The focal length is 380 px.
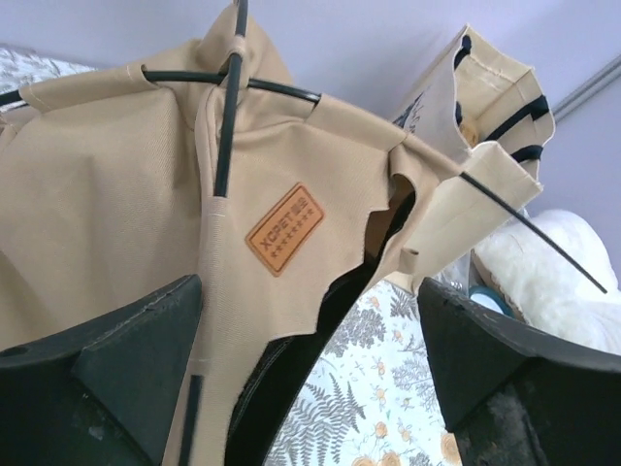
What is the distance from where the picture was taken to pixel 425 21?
0.598m

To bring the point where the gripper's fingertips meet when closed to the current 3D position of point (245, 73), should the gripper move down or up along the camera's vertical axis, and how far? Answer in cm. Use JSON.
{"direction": "up", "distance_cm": 11.2}

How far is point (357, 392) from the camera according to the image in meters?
0.484

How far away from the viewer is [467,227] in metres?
0.498

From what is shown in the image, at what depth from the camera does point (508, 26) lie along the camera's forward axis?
2.130 ft

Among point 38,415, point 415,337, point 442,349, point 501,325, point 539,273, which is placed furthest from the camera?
point 539,273

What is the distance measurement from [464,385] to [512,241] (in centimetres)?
62.3

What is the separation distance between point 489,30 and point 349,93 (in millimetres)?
258

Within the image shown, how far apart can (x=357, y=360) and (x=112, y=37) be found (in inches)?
21.79

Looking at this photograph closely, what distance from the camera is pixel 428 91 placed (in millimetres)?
515

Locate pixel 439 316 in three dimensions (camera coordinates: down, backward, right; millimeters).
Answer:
(26, -123, 42)

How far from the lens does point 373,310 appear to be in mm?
560

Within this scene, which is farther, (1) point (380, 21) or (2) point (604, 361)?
(1) point (380, 21)

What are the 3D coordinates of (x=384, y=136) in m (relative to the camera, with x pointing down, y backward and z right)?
(-0.070, -0.265, 0.051)

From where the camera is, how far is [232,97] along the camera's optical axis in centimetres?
19.5

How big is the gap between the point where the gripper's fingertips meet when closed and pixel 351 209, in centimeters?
12.3

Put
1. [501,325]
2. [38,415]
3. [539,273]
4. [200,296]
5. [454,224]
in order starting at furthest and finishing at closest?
[539,273] > [454,224] > [200,296] > [501,325] > [38,415]

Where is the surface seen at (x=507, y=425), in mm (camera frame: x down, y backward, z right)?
(40, -80, 42)

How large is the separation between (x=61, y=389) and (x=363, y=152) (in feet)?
0.764

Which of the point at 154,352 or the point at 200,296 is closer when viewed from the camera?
the point at 154,352

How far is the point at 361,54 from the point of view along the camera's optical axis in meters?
0.629

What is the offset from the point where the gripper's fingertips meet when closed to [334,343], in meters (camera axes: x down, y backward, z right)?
(0.123, -0.355, 0.032)

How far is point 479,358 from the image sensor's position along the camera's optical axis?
3.67 inches

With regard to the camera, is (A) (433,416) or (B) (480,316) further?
(A) (433,416)

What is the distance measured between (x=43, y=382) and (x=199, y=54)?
0.704 ft

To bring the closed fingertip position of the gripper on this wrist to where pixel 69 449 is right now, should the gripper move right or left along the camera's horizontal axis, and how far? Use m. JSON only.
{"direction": "left", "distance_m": 0.045}

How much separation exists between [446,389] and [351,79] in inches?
25.45
